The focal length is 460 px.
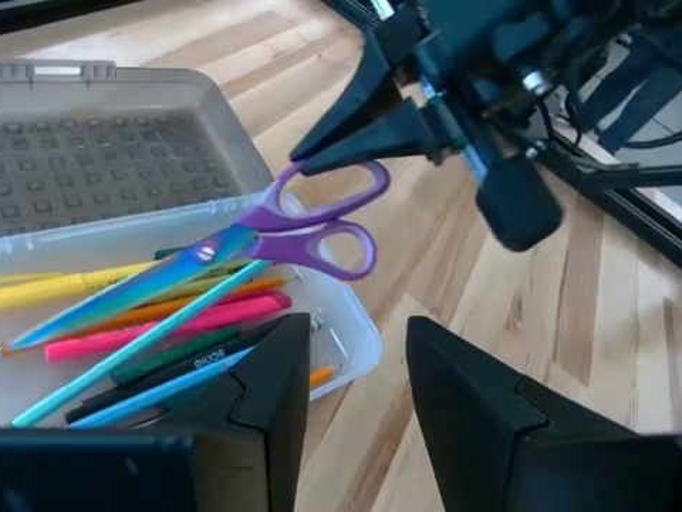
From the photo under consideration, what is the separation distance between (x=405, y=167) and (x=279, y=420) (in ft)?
1.43

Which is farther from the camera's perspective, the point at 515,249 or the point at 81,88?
the point at 81,88

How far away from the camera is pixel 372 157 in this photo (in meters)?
0.24

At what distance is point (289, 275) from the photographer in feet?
1.08

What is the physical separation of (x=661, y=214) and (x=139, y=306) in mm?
697

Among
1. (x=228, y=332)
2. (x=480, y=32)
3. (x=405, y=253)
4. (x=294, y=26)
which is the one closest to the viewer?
(x=480, y=32)

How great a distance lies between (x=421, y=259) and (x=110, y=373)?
0.866 feet

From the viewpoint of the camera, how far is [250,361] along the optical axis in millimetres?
80

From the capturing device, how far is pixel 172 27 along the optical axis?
1.483ft

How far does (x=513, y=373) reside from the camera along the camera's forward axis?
2.99 inches

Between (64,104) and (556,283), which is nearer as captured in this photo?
(64,104)

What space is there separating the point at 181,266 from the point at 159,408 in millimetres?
81

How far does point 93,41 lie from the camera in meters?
0.39

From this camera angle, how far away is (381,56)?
0.23m

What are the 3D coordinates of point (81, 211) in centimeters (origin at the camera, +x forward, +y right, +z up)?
(28.5, -16.5, 2.8)

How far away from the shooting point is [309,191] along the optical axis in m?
0.40

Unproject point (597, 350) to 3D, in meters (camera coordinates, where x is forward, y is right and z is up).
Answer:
(0.442, 0.243, -0.090)
